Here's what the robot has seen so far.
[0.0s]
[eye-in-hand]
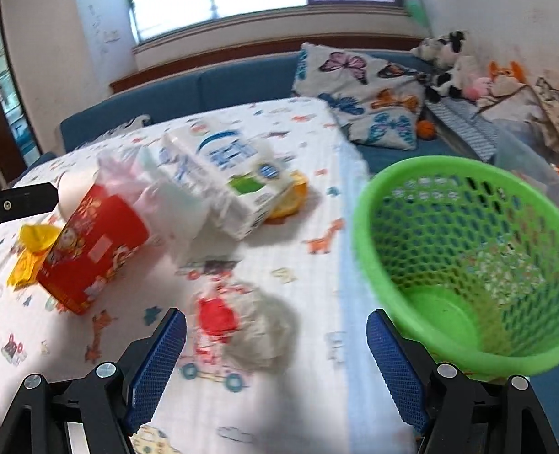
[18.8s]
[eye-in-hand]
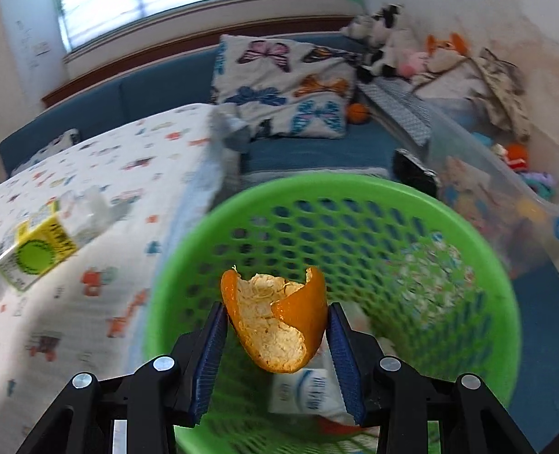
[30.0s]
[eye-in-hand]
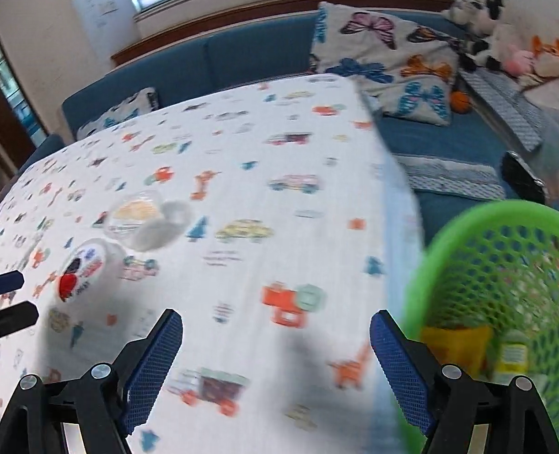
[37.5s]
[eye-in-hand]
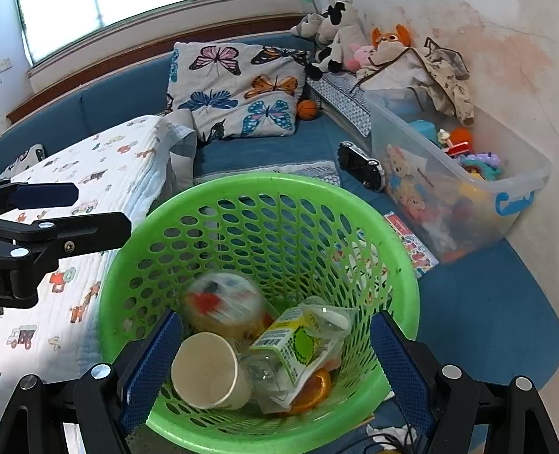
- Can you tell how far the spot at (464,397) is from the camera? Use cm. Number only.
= 5.6
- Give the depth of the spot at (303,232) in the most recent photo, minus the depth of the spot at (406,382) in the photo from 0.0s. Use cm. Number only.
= 26.1
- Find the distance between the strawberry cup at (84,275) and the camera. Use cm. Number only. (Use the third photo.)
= 23.2
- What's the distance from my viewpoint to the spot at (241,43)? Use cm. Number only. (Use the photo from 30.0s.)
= 102.8
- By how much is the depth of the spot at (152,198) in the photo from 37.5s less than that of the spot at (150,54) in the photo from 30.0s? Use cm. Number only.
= 84.9
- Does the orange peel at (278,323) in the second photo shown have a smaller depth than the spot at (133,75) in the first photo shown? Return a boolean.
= true
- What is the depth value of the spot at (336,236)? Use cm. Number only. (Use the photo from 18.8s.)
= 29.9
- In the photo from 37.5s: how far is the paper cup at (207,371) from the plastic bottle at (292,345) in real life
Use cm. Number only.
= 9.0
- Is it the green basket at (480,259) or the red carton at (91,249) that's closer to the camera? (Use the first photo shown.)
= red carton
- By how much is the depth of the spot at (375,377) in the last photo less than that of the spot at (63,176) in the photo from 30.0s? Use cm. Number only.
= 30.6
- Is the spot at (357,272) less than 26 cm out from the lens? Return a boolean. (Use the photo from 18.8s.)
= false
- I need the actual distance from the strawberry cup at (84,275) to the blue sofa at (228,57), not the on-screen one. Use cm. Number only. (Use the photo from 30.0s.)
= 116.1
